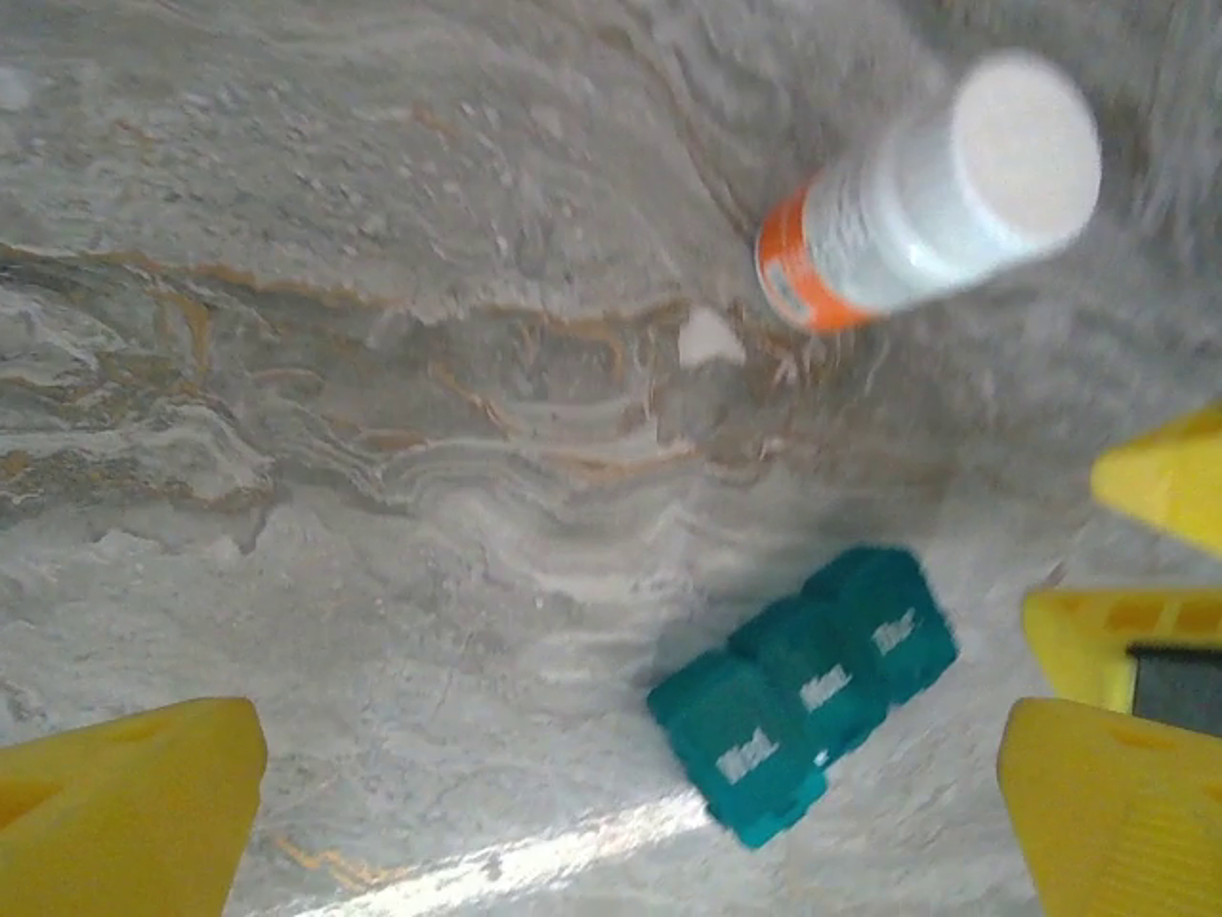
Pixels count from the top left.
Operator: Estimate how far from the lens the white pill bottle at (x=978, y=182) is. Roughly is fine.
Robot: 0.15 m.
Operator: Hey, how wide's the white pill bottle at (x=978, y=182)? Roughly is fine.
Robot: 0.04 m.
Operator: Quick question, how long is the white pill bottle at (x=978, y=182)? Roughly is fine.
Robot: 0.09 m.
